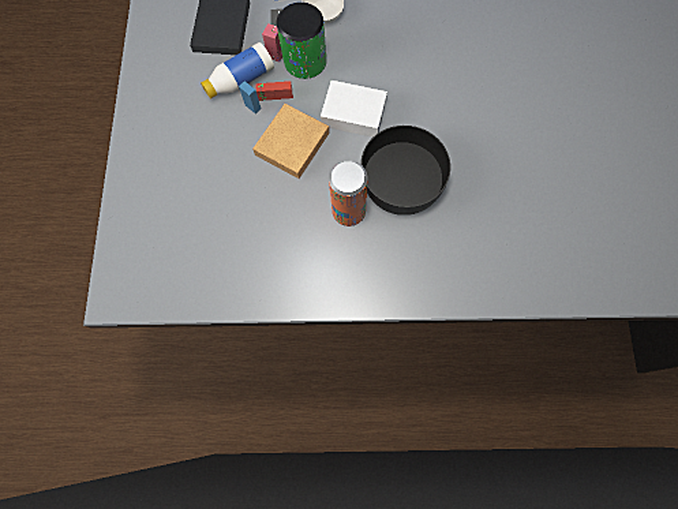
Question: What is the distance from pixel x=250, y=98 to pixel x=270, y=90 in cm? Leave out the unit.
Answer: 4.3

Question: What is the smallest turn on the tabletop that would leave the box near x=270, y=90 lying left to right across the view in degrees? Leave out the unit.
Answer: 5

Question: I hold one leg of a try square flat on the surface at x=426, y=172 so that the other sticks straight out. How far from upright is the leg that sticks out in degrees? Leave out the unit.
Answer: 0

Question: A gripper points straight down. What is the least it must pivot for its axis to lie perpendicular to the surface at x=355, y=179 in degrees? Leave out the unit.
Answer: 1

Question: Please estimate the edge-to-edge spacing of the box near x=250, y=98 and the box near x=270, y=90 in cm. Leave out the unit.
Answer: 0.8

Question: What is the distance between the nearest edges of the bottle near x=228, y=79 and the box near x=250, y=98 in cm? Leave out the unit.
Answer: 1.9

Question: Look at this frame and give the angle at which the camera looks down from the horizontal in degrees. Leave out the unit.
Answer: 74

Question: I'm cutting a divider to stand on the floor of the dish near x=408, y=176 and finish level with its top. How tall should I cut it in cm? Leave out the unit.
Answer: 4.6

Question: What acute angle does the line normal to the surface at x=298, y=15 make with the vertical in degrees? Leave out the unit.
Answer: 0

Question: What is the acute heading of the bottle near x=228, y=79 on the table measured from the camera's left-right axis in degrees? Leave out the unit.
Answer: 35

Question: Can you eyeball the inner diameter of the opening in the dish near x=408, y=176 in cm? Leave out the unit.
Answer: 13.4

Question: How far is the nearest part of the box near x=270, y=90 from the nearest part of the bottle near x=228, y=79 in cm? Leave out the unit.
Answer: 1.5

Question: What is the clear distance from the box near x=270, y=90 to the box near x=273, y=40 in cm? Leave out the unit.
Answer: 5.8

